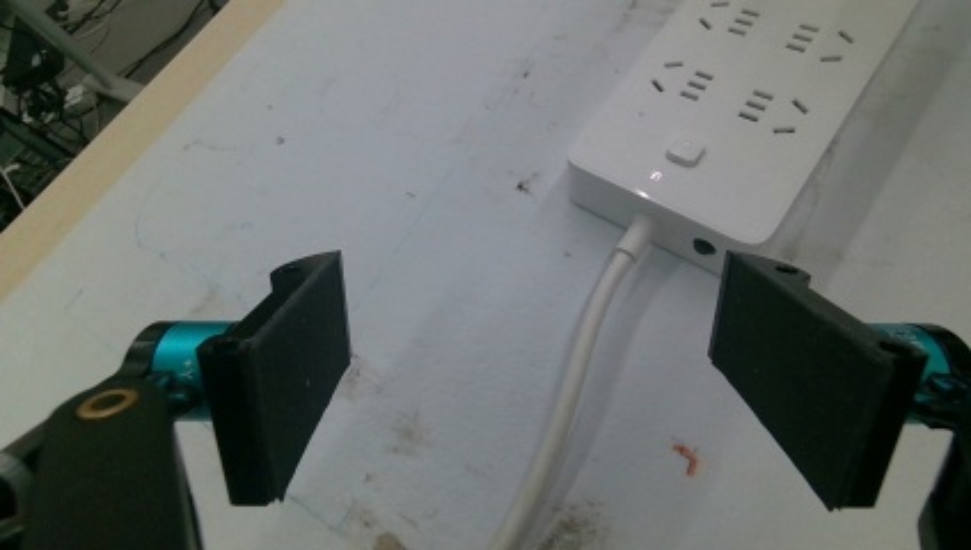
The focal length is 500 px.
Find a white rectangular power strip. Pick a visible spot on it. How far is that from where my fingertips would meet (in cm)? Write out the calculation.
Where the fingertips would meet: at (527, 308), depth ≈ 11.4 cm
White rectangular power strip: at (699, 147), depth ≈ 19.3 cm
Ahead = object depth - fingertip depth = 19.3 - 11.4 = 7.9 cm
Right of the fingertips ≈ 7.4 cm
Down from the fingertips ≈ -5.7 cm
Straight-line distance = √(ahead² + right² + down²) = √(7.9² + 7.4² + (-5.7)²) = 12.2 cm
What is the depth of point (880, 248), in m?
0.193
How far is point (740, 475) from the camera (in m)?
0.170
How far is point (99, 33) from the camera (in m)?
1.724
